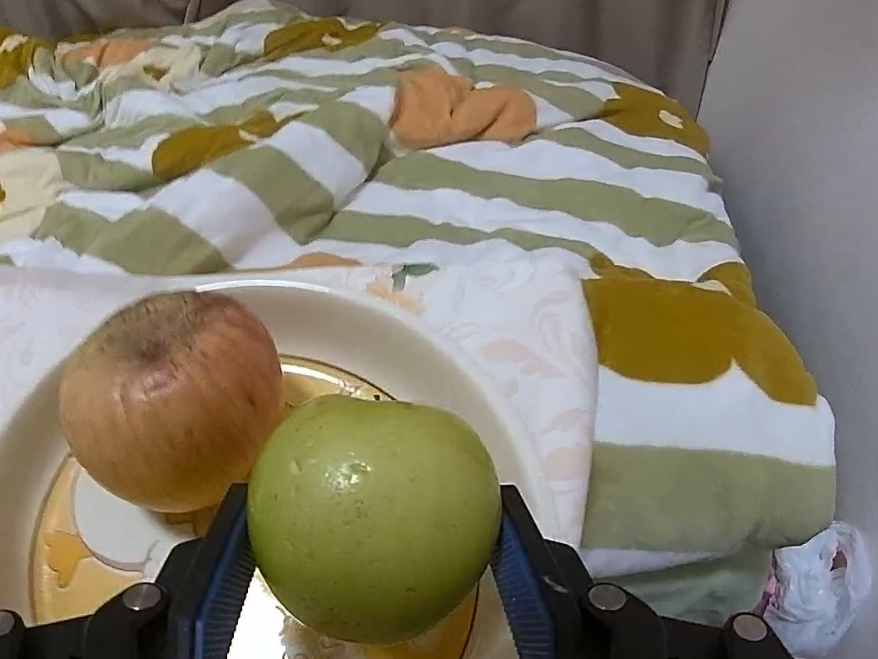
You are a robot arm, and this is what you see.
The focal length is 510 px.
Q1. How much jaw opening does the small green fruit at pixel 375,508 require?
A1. I'd estimate 2.0 inches.

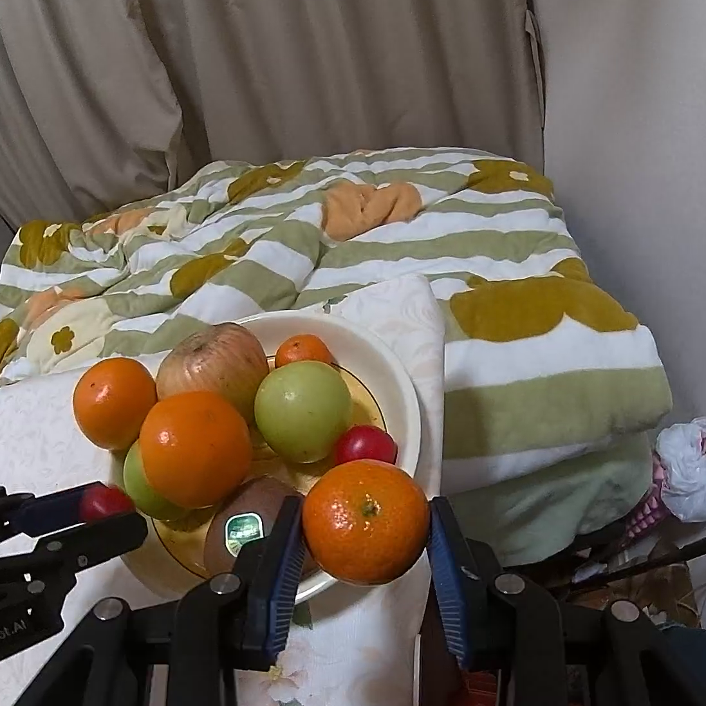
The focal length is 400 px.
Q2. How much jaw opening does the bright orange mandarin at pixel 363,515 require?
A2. I'd estimate 1.4 inches.

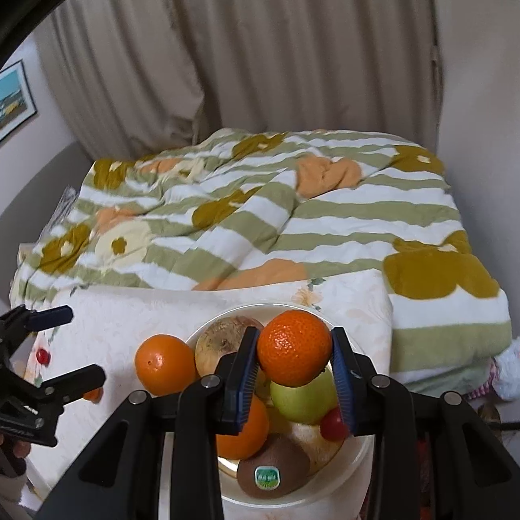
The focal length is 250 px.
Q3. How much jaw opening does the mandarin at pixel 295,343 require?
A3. I'd estimate 1.4 inches.

